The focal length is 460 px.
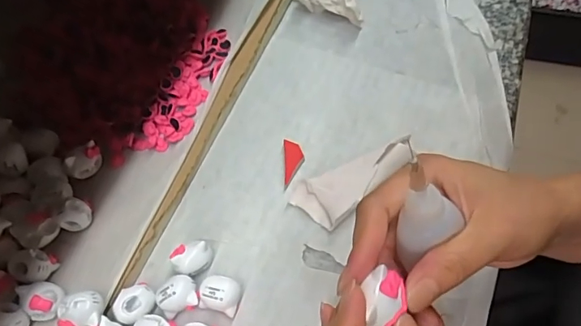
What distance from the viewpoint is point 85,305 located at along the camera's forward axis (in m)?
0.267

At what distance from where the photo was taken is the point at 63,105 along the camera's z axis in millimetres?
358

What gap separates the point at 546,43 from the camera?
1406mm

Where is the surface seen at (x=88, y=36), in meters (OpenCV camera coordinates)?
(-0.174, -0.110, 0.398)

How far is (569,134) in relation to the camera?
4.474 feet

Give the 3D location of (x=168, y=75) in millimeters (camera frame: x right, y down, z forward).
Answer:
(-97, -70, 367)

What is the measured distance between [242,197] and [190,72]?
0.116 metres

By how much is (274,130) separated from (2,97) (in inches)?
8.82

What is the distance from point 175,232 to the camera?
0.321 m

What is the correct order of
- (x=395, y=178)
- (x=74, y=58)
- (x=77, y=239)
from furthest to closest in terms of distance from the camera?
1. (x=74, y=58)
2. (x=77, y=239)
3. (x=395, y=178)

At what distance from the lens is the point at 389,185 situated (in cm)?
21.1

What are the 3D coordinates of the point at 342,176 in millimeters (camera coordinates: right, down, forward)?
(37, 9, 325)

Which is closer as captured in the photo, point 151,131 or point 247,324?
point 247,324

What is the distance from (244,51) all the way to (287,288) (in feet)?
0.651

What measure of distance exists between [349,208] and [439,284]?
4.80 inches

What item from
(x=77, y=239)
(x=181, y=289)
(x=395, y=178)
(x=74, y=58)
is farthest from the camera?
(x=74, y=58)

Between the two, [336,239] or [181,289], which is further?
[336,239]

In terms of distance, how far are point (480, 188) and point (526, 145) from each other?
4.263ft

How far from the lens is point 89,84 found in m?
0.366

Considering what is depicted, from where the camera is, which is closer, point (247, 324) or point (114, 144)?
point (247, 324)

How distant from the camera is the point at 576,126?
4.487 feet

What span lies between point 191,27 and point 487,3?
277mm

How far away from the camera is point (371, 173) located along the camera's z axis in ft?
1.061
